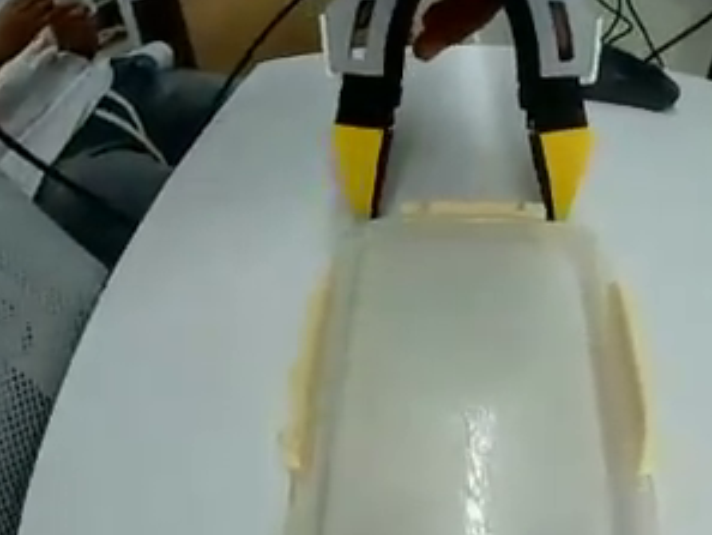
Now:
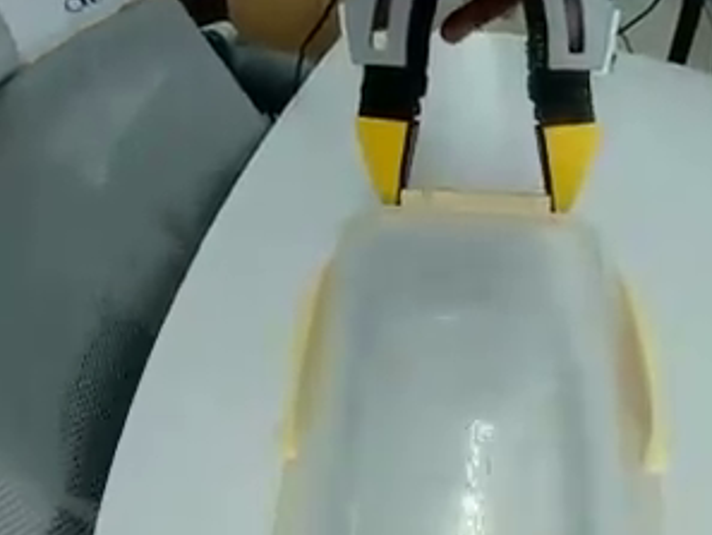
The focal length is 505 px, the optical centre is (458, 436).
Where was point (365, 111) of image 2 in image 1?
moved
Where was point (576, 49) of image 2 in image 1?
moved
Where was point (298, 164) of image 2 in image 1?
[118, 418]
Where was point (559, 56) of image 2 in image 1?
moved
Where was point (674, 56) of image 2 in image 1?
out of view
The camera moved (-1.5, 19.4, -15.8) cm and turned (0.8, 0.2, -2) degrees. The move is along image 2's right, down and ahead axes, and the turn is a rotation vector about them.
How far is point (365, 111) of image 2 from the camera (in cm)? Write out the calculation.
Same point in image 1: it moved, so can't triangulate
Estimated depth ~ 17.2 cm
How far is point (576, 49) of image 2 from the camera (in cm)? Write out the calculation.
Same point in image 1: it moved, so can't triangulate
Estimated depth ~ 14.3 cm
